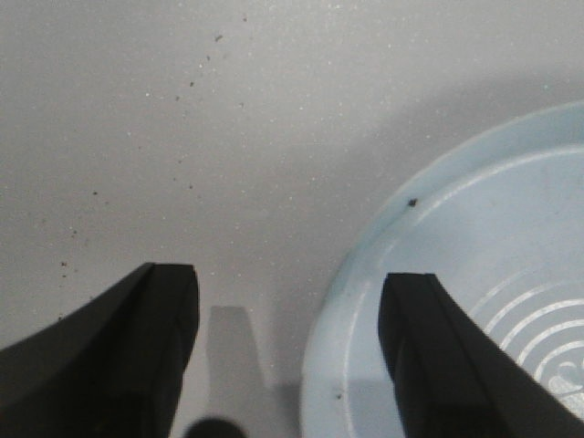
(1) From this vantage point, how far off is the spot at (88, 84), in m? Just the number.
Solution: 0.160
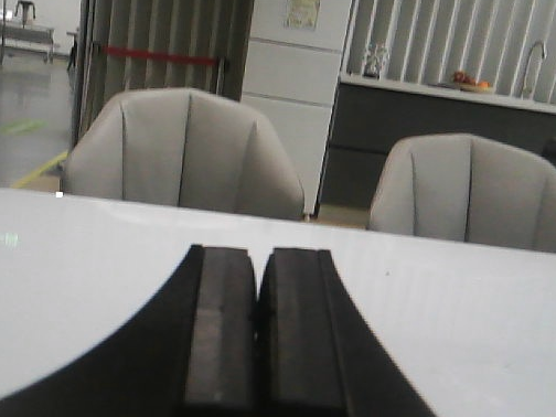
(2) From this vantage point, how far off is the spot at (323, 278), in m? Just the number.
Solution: 0.105
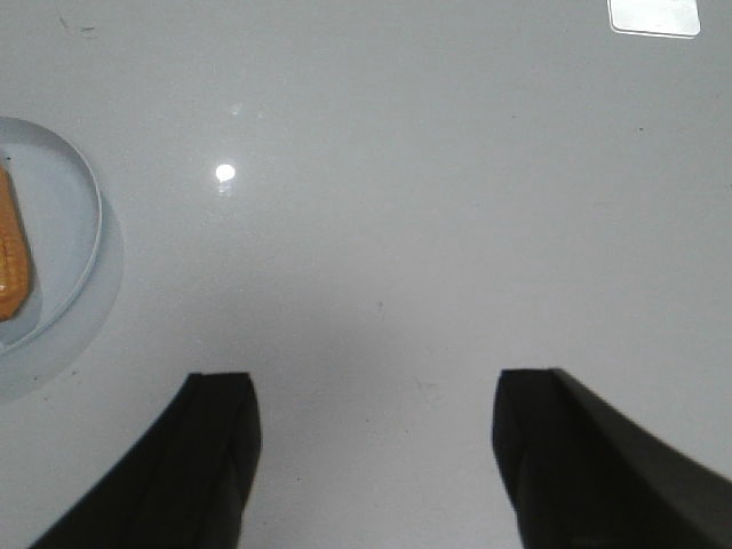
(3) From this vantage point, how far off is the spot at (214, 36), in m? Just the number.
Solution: 0.461
